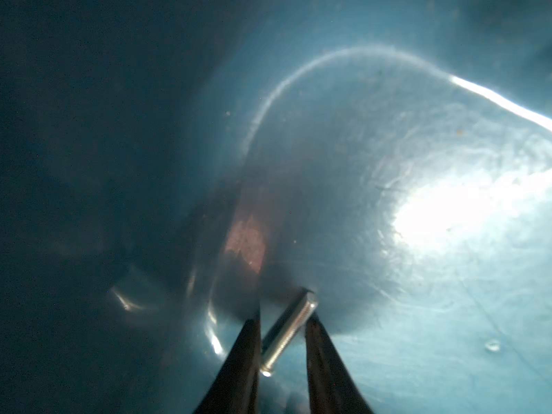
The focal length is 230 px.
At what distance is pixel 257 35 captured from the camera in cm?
6.0

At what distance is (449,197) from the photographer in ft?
0.214

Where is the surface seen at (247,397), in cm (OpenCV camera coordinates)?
(-0.9, 5.6, 7.4)

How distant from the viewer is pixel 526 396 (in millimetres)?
89

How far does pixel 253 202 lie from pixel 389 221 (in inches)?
1.73

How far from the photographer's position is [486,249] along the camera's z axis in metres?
0.069

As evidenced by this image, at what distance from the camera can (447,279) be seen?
0.076m

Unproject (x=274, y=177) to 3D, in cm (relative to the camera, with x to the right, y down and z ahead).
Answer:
(0.0, -0.9, 7.4)

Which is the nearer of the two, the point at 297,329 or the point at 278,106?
the point at 278,106

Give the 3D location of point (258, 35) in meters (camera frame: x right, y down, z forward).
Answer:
(-0.004, -0.042, 0.060)

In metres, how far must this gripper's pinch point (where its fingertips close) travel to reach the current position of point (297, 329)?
0.007

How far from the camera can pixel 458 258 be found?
0.237 ft

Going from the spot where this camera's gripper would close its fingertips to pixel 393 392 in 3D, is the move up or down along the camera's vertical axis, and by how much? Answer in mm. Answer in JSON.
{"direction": "down", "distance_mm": 28}

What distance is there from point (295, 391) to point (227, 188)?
0.321 ft

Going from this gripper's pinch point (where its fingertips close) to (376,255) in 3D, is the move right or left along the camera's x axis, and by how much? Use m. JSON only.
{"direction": "right", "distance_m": 0.032}

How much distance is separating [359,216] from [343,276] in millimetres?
23

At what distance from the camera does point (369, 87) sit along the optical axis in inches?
2.32

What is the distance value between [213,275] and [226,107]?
6.1 cm

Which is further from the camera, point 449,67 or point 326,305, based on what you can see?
point 326,305

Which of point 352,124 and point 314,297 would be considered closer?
point 352,124

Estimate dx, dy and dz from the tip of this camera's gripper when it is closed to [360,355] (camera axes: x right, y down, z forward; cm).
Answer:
(3.3, 0.9, 0.2)

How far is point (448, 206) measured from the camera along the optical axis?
66 millimetres

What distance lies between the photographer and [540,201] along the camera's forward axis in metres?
0.061

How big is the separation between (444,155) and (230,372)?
0.083 m
